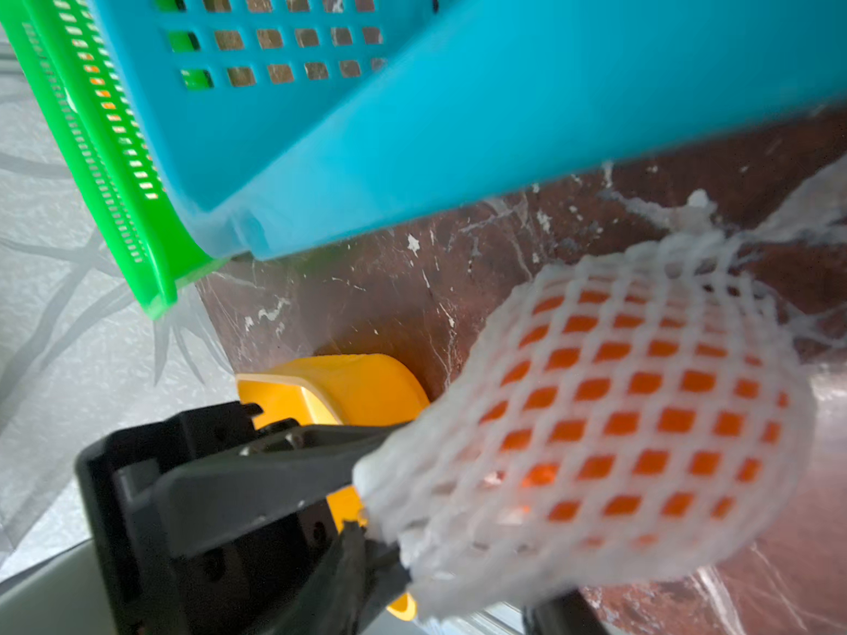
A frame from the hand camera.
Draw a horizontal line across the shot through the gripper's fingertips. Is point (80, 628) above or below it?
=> below
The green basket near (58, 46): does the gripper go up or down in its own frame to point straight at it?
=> up
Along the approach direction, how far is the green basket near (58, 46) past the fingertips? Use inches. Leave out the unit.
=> 8.0
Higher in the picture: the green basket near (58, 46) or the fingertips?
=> the green basket near (58, 46)
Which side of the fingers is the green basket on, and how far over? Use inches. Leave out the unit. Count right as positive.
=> -9.1
